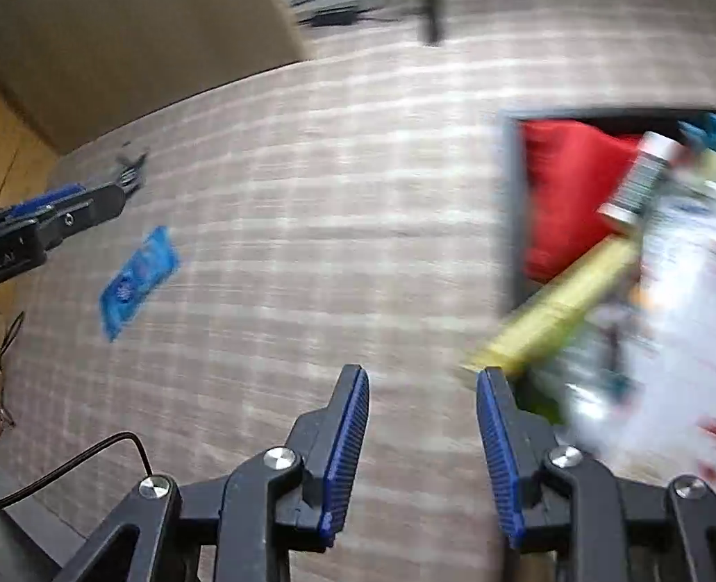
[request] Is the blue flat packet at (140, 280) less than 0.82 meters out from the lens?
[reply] yes
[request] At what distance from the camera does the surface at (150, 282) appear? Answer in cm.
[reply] 40.1 centimeters from the camera.
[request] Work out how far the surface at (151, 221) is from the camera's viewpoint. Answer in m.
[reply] About 0.434 meters.
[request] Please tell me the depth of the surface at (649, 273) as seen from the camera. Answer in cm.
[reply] I'd estimate 18.1 centimeters.
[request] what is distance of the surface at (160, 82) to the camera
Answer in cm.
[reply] 47.7 centimeters.
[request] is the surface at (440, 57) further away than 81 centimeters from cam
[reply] no
